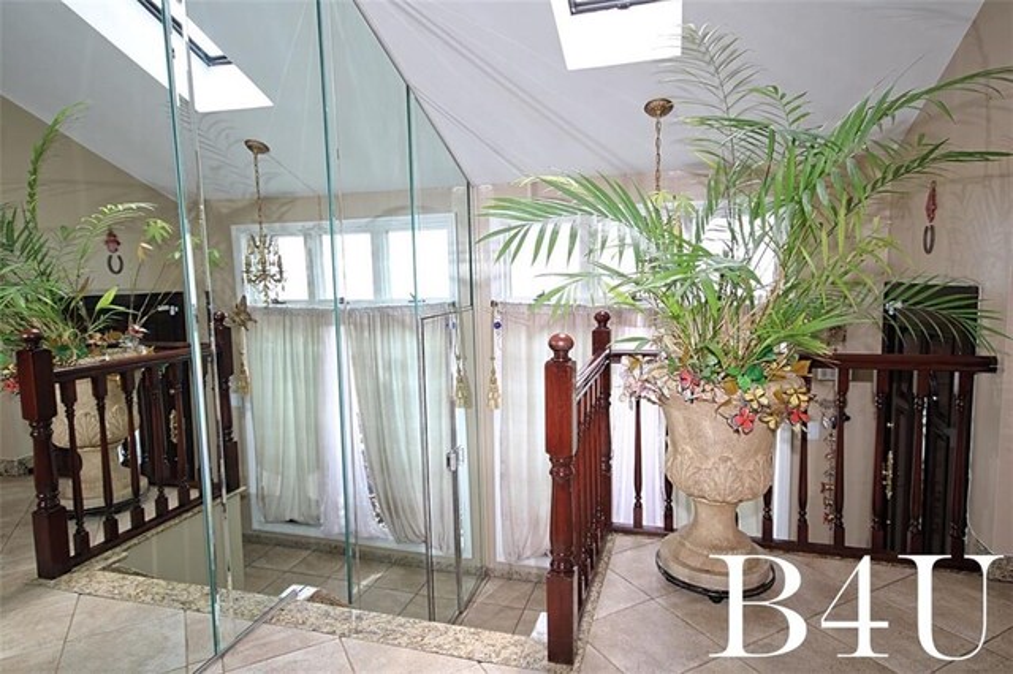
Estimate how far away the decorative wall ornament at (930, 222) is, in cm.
273.4
